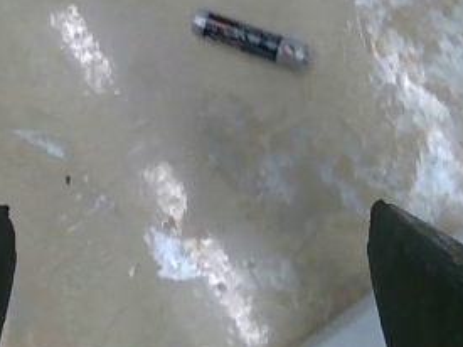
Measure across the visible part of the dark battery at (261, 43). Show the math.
Real span ~ 4.4 cm
Edge pixels: (192, 20), (309, 59)
Apparent span = sqrt((309 - 192)**2 + (59 - 20)**2) = 123 px
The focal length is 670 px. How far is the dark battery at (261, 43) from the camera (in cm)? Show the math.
Depth = focal length * real span / apparent span = 670 * 4.4 / 123 = 24.0 cm
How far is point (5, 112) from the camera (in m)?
0.266
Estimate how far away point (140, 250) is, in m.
0.258
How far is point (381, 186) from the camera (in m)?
0.240
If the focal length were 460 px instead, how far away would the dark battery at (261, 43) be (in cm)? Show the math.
Depth = focal length * real span / apparent span = 460 * 4.4 / 123 = 16.5 cm
